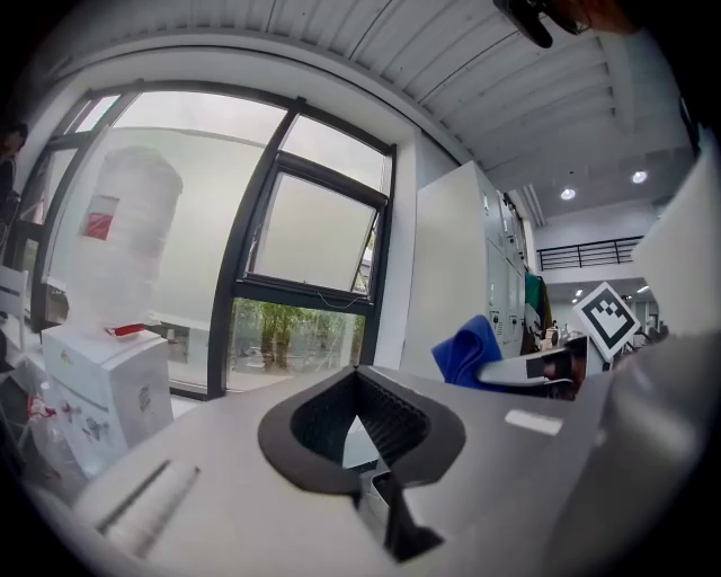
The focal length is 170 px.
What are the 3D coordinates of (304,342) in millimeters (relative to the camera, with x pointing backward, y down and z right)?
(-1142, 389, -372)

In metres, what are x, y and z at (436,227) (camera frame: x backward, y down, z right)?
(-0.862, -0.331, 0.436)

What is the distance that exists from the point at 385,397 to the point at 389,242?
123.0cm

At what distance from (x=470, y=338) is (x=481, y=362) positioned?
3.2 cm

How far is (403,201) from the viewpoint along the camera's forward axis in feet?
3.79

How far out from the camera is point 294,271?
3.792 ft

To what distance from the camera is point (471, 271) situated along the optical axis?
25.65 inches

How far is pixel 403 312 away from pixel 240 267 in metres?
0.92

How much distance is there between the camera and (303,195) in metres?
1.09

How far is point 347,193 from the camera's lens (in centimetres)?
115.9

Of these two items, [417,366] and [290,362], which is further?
[290,362]

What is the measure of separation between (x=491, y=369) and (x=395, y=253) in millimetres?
1047

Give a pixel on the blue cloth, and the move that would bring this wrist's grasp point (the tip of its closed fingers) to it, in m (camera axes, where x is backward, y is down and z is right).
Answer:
(464, 347), offset (-0.061, 0.016, 0.115)

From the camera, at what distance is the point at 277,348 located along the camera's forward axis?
3.460 ft

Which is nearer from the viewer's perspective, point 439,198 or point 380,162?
point 439,198

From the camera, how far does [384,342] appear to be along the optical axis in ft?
3.47

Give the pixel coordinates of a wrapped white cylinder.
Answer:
[123, 237]

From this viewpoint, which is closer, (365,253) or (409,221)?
(409,221)

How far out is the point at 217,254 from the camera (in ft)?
2.55
